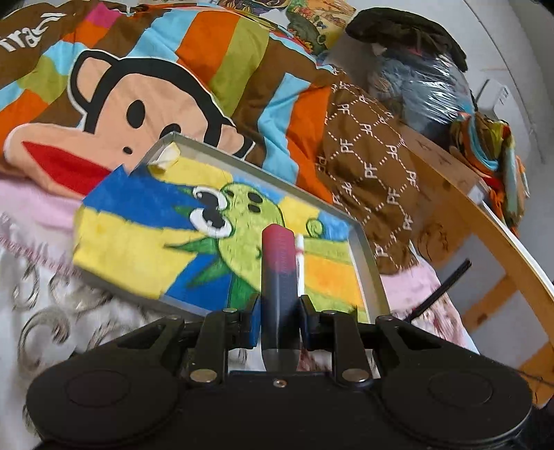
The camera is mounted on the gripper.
the camera and the surface at (165, 230) more than 0.5 metres apart? (yes/no)

No.

which one is more distant the surface at (355, 355) or the surface at (421, 154)
Reply in plain English.

The surface at (421, 154) sits farther back.

Which lies at a shorter distance from the camera: the surface at (64, 253) or the surface at (173, 205)? Reply in plain English.

The surface at (64, 253) is the nearer one.

How far is the surface at (174, 98) from me, looking through this camera? Reply in plain English.

Looks like 0.349 metres.

Judging from the image, how far is the surface at (355, 355) from the surface at (421, 154)? Reply in plain English.

0.820 metres or so.

